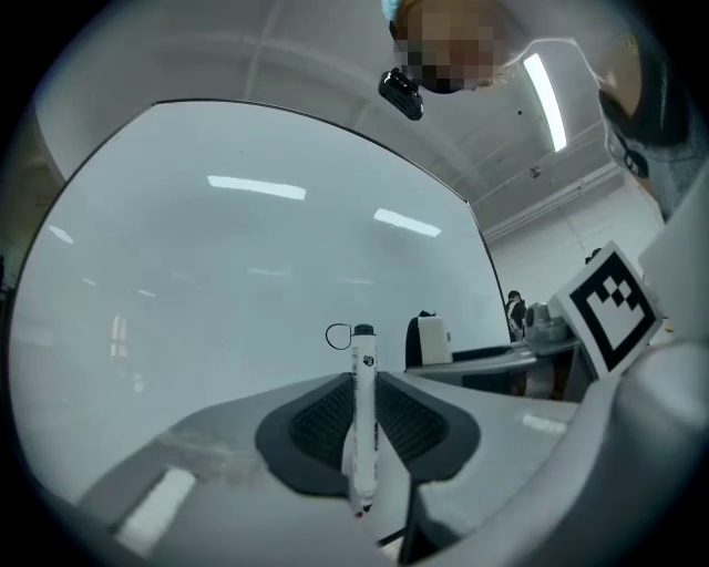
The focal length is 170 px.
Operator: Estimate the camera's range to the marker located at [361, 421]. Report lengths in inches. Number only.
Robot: 3.8
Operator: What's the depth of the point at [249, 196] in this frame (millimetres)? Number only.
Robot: 175
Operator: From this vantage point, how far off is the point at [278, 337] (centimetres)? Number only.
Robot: 15.4
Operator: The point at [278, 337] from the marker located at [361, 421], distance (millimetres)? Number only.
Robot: 108
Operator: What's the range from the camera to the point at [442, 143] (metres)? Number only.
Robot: 1.520
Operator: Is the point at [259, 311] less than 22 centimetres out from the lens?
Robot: Yes.
